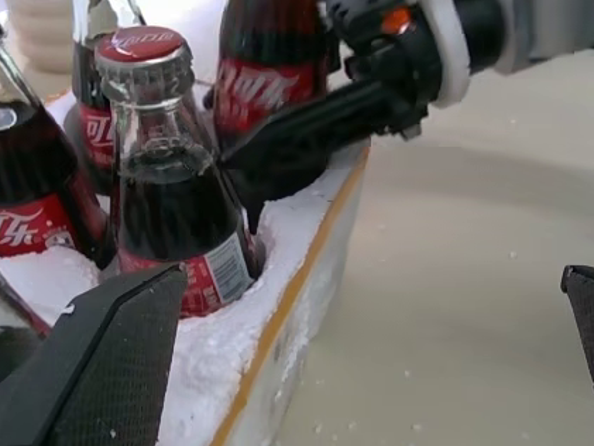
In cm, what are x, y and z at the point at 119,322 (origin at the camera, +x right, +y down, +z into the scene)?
(-2.4, 1.4, 7.6)

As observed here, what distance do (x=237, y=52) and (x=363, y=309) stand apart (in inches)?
6.38

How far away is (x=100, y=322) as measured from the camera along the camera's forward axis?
0.073m

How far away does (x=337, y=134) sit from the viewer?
0.223 meters

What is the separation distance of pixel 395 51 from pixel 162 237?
0.112 m

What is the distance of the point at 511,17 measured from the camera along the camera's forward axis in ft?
0.729

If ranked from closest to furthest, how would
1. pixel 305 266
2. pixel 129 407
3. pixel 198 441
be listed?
1. pixel 129 407
2. pixel 198 441
3. pixel 305 266

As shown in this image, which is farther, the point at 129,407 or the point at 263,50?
the point at 263,50

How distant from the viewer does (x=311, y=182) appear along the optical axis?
247mm

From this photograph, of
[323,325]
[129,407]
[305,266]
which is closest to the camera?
[129,407]

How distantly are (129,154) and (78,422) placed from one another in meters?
0.136

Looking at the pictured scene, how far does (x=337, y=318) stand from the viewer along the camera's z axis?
12.46 inches

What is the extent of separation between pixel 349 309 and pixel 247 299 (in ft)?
0.432

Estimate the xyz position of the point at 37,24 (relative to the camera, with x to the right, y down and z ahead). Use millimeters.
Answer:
(-239, -183, 529)

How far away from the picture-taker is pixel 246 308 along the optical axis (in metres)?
0.196

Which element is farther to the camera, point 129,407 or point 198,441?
point 198,441

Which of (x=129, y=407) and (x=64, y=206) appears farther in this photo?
(x=64, y=206)

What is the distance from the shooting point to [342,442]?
0.860ft

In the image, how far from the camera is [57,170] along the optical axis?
229 millimetres

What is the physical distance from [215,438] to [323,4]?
171mm

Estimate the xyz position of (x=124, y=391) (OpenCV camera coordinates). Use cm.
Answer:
(-2.3, 2.3, 7.6)

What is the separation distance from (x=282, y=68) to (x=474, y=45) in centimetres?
7.9

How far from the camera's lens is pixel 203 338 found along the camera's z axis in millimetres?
189
